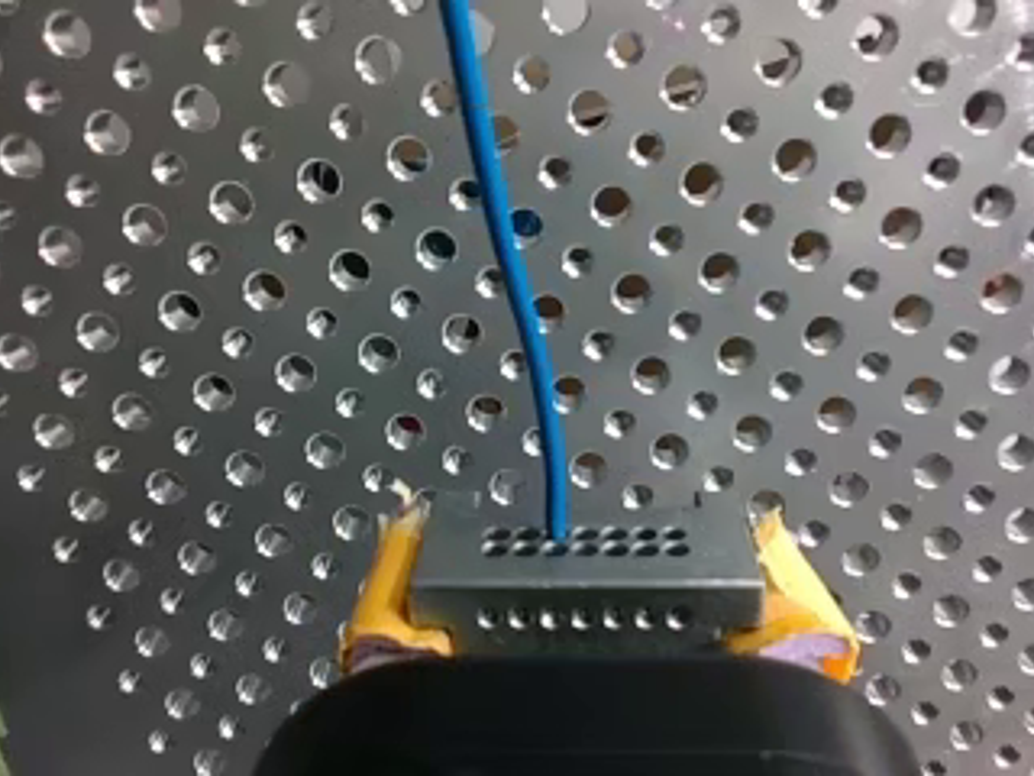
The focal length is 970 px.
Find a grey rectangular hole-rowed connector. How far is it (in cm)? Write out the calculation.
Position in the image: (638, 590)
Edge pixels: (415, 576), (761, 585)
Apparent size = √((761 - 415)² + (585 - 576)²) = 346 px
Actual size ≈ 4.0 cm
Distance = focal length · actual size / apparent size = 970 · 4.0 / 346 = 11.2 cm
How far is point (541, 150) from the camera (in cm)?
20.8
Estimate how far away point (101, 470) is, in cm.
23.4
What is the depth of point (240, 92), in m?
0.203
